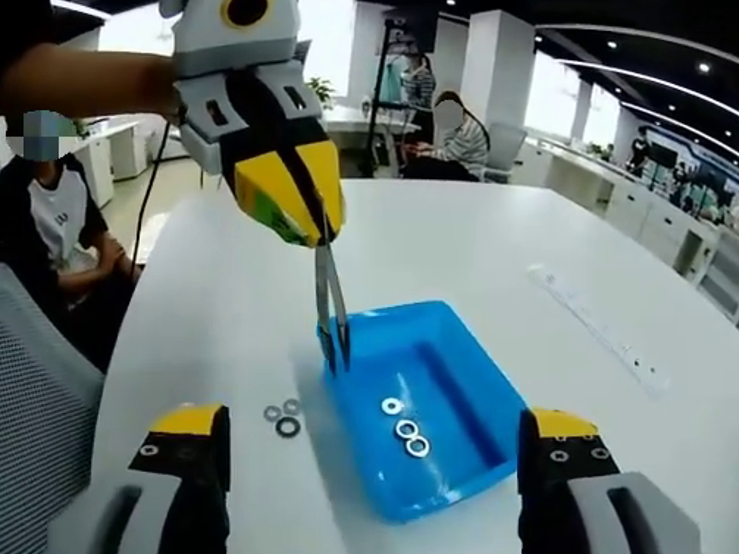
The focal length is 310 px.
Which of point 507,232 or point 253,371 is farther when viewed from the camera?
point 507,232

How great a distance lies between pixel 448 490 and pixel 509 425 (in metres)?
0.066

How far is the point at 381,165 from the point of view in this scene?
237.2cm

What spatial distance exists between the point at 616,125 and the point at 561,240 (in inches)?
258.29

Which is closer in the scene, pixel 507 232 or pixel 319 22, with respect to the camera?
pixel 507 232

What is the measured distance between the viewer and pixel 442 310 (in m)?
0.281

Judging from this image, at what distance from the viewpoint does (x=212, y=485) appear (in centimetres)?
8.6

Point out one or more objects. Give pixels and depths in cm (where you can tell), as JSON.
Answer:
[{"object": "tweezers", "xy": [323, 275], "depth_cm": 14.1}, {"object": "tray", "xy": [472, 385], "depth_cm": 24.2}, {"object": "seated person", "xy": [60, 229]}]

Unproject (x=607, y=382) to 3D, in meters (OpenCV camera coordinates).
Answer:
(0.272, 0.124, 0.264)

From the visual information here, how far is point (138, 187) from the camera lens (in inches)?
106.97

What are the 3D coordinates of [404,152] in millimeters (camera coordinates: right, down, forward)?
(266, -958, 2234)

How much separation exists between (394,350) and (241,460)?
170mm

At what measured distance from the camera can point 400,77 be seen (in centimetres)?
162.7

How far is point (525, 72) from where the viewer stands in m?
3.222

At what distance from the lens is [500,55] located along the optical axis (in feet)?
9.887

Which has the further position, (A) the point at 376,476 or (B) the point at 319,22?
(B) the point at 319,22

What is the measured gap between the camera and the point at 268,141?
13.2 cm

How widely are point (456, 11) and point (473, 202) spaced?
14.777ft
